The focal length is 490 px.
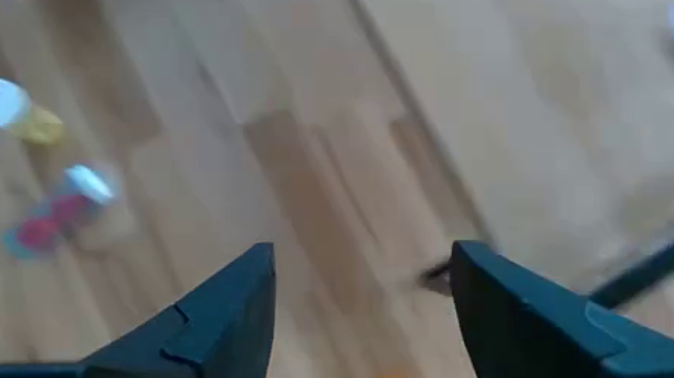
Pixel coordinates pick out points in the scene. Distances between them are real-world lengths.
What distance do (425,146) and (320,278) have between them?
0.117 m

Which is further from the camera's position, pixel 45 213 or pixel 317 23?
pixel 317 23

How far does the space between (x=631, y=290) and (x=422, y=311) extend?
0.520 feet

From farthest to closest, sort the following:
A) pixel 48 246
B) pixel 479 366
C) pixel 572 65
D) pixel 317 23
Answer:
1. pixel 317 23
2. pixel 48 246
3. pixel 572 65
4. pixel 479 366

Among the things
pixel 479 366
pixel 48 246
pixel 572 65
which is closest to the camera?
pixel 479 366

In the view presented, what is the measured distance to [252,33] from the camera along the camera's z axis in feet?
1.107

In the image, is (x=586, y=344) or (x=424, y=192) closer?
(x=586, y=344)

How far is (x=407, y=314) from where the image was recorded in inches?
12.99

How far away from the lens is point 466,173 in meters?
0.346

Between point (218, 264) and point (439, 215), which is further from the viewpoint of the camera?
point (439, 215)

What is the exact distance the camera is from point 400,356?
0.326 meters

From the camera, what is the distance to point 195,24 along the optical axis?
0.333 metres

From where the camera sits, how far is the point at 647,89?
0.703 feet

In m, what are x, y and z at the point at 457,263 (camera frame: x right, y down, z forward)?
(0.025, 0.016, 0.104)

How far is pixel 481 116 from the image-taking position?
0.353m

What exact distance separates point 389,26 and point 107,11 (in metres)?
0.198

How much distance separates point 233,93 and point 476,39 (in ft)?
0.596

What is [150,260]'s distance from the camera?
312 millimetres

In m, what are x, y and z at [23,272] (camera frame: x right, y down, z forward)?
(-0.197, 0.052, 0.300)

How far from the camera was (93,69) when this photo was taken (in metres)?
0.321

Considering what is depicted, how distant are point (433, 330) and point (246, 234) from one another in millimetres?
140

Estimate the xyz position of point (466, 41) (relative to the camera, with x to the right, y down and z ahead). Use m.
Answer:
(0.095, -0.109, 0.357)

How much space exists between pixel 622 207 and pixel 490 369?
15.0 cm
